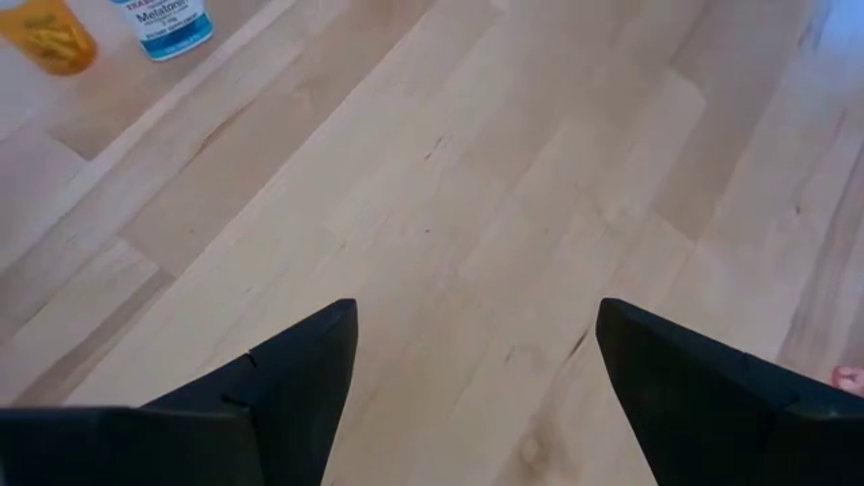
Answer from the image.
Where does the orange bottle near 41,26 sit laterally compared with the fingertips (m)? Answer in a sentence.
The arm's lateral step to align the jaws with the orange bottle near 41,26 is 0.245m to the left.
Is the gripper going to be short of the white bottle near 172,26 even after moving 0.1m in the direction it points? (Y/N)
Y
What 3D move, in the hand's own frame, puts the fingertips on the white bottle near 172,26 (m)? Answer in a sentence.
The hand-frame displacement from the fingertips to the white bottle near 172,26 is 0.185m to the left, 0.095m up and 0.219m forward.
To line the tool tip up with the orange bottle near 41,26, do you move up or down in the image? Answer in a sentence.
Going by the hand-eye camera, the hand must shift toward the orange bottle near 41,26 up.
